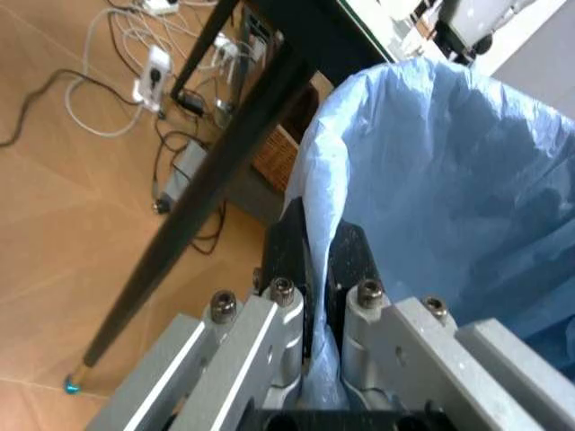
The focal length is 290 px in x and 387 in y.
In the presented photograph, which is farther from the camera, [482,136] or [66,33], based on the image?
[66,33]

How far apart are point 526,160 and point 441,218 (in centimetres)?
5.7

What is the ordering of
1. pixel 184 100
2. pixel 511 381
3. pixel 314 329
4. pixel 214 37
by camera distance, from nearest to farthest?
pixel 511 381
pixel 314 329
pixel 214 37
pixel 184 100

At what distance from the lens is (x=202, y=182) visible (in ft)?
1.29

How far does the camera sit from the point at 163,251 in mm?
445

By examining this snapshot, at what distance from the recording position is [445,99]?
0.572ft

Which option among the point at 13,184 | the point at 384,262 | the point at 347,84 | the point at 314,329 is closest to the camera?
the point at 314,329

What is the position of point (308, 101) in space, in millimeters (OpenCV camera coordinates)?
(106, -440, 1438)

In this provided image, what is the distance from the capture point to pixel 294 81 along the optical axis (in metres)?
0.32

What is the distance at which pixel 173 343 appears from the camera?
7.8 centimetres

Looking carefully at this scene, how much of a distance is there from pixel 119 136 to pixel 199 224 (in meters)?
0.76

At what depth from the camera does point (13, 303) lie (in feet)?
2.10

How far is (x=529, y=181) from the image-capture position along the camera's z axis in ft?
0.63

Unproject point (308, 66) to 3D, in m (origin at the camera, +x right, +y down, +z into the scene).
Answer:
(0.023, -0.121, 0.306)

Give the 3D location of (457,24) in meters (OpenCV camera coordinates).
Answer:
(0.665, -0.569, 1.115)

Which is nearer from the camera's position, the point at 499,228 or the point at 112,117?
the point at 499,228

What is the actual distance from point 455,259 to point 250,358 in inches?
8.20

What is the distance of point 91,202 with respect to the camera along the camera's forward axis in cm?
83.9

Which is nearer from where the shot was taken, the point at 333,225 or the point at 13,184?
the point at 333,225

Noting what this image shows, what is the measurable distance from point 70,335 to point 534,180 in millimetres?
872

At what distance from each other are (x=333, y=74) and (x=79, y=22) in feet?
4.15

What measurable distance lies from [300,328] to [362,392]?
2.8 cm

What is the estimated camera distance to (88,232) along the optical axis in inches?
31.62
